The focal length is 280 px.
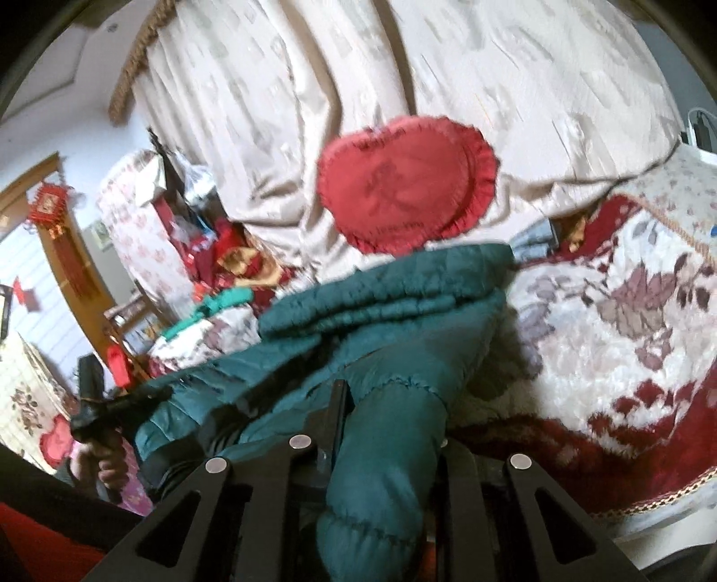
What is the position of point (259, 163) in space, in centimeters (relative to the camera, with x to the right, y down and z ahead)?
(-44.6, -67.5, 102.2)

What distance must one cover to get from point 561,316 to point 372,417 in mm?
294

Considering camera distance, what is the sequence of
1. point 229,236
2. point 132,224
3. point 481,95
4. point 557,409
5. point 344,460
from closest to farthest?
1. point 344,460
2. point 557,409
3. point 481,95
4. point 229,236
5. point 132,224

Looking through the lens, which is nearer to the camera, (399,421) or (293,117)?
(399,421)

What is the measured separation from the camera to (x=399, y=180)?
55.0 cm

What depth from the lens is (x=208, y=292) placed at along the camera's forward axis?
965 millimetres

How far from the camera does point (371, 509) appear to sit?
5.4cm

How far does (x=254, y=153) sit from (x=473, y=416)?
1.268m

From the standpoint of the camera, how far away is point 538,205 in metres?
0.450

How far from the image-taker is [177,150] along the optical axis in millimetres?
1196

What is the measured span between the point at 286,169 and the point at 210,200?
0.663 m

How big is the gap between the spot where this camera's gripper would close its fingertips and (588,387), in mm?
207

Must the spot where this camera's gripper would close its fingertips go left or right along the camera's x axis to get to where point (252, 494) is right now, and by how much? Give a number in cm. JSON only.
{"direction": "left", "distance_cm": 3.1}

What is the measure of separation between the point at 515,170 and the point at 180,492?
64.5 cm

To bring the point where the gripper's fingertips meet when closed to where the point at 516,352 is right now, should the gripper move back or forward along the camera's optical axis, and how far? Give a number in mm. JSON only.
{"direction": "forward", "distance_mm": 126}

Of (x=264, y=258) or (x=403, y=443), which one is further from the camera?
(x=264, y=258)

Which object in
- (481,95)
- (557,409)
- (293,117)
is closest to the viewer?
(557,409)

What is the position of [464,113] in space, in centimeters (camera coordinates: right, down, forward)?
(25.2, -49.5, 50.4)

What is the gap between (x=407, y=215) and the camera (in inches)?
22.82

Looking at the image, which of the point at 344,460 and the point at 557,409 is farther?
the point at 557,409

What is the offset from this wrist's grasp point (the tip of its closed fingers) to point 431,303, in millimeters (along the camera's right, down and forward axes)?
(79, -52, 179)

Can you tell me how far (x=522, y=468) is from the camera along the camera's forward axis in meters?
0.061

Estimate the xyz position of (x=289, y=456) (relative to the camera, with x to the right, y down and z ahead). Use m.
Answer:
(-0.021, 0.041, 0.071)

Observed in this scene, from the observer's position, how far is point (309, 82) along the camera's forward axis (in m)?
0.636

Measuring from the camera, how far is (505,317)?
1.026ft

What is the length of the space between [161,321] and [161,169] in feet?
3.100
